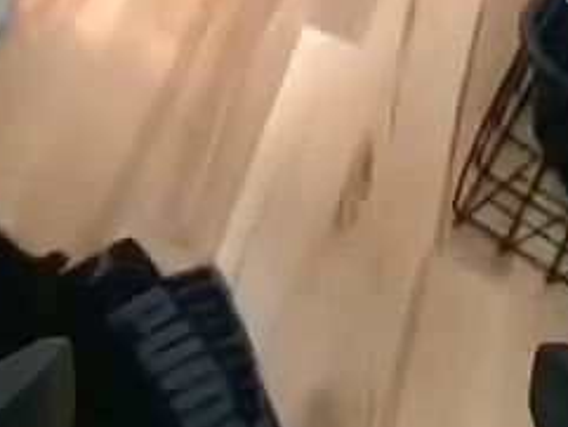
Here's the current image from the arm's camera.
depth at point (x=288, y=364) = 0.325 meters
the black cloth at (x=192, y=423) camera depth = 0.283 meters
